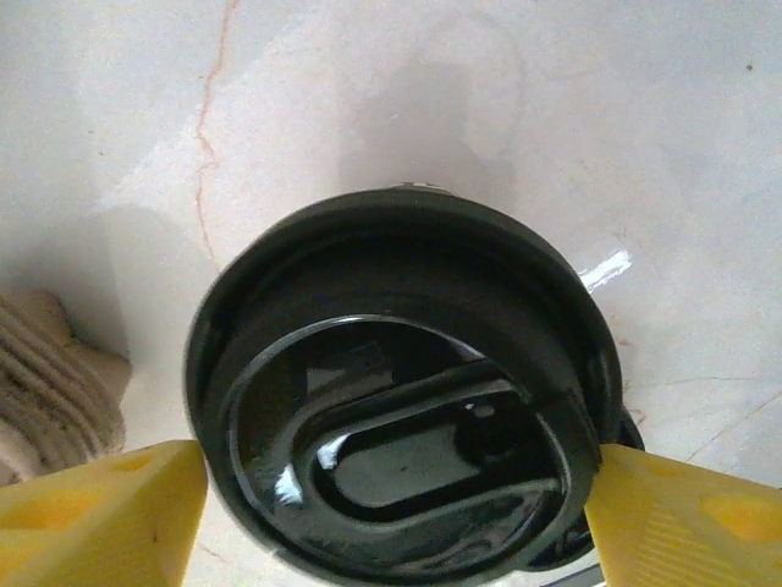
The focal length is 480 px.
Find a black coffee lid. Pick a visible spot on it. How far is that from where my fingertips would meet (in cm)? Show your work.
Where the fingertips would meet: pixel (395, 465), depth ≈ 9.4 cm
Black coffee lid: pixel (396, 391), depth ≈ 8.3 cm
Forward = object depth - fingertip depth = 8.3 - 9.4 = -1.1 cm
Right of the fingertips ≈ 0.0 cm
Down from the fingertips ≈ -1.7 cm
Distance = sqrt(forward^2 + right^2 + down^2) = sqrt((-1.1)^2 + 0.0^2 + (-1.7)^2) = 2.0 cm
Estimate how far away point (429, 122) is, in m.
0.18
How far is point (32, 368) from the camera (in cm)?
16.7
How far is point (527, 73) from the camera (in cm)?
17.1
